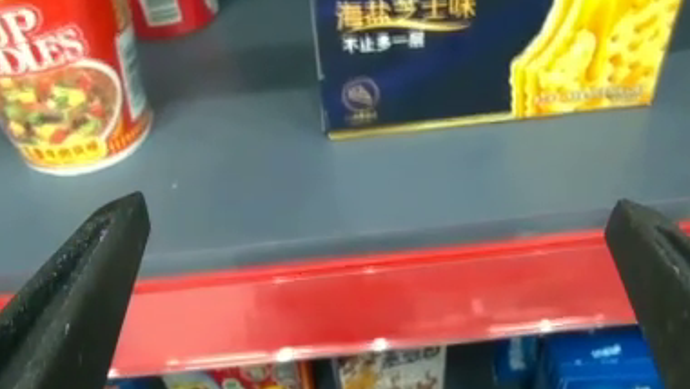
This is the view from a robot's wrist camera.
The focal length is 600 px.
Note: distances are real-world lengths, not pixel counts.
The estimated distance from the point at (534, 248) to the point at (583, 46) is 104 millimeters.
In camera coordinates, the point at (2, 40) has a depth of 238 millimeters.
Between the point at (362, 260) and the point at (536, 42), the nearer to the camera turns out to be the point at (362, 260).
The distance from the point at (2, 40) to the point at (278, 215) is 131 millimeters.
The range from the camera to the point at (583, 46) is 281 millimeters.
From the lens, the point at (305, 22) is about 408 millimeters away.
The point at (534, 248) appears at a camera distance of 239 millimeters.
